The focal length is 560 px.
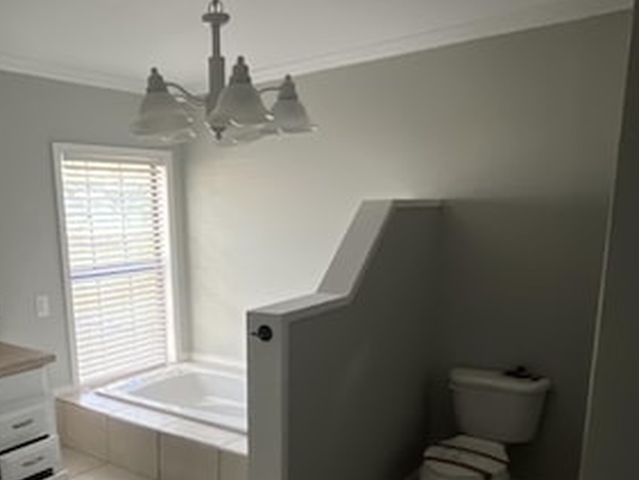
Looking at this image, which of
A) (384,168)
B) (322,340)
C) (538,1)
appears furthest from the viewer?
(384,168)

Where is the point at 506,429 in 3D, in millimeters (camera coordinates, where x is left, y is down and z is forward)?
(-871, 936, 2767)

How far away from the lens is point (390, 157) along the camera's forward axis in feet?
10.6

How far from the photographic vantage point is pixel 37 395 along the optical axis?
2387 mm

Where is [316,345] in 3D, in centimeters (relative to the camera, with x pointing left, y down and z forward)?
(3, 40, 203)

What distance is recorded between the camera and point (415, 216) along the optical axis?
9.26 ft

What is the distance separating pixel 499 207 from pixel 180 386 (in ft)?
7.06

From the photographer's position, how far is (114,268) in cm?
348

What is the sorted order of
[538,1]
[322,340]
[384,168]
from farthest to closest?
[384,168], [538,1], [322,340]

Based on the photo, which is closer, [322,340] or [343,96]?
[322,340]

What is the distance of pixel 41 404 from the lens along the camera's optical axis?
2.40 m

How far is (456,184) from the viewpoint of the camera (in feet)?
10.0

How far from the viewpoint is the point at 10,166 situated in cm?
286

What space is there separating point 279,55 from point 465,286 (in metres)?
1.58

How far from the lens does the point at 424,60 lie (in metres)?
3.12

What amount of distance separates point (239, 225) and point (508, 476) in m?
2.12

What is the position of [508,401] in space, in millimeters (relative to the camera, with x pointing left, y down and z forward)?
(-869, 798, 2759)

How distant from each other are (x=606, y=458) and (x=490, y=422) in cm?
150

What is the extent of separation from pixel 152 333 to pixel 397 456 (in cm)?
189

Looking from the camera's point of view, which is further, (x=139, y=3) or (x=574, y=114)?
(x=574, y=114)

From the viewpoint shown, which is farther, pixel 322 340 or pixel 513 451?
pixel 513 451

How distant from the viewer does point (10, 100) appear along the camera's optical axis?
2.87m

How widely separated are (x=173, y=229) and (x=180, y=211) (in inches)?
5.4
